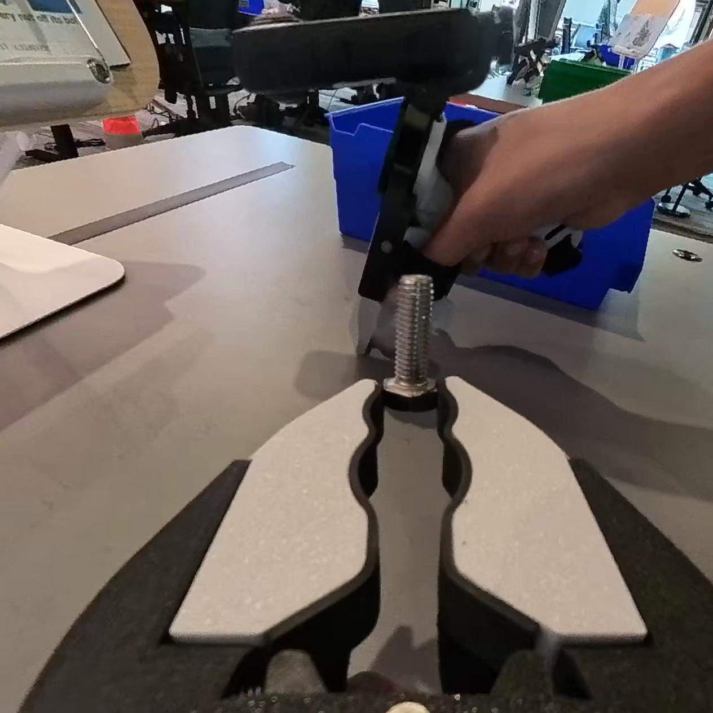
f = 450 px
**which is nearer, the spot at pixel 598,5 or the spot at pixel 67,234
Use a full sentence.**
Between the spot at pixel 598,5 and the spot at pixel 67,234, the one more in the foreground is the spot at pixel 67,234.

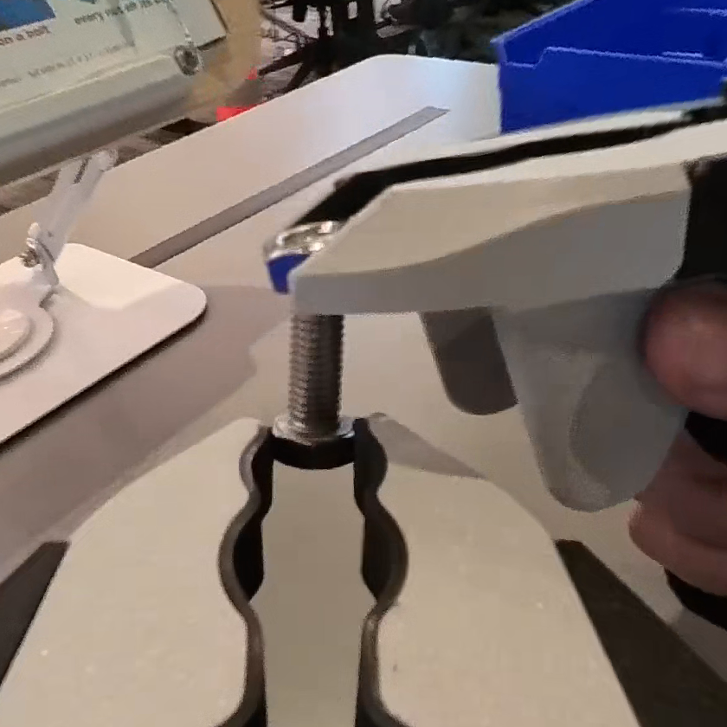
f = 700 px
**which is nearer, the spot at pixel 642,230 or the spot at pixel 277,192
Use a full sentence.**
Between the spot at pixel 642,230 and the spot at pixel 277,192, the one more in the foreground is the spot at pixel 642,230.

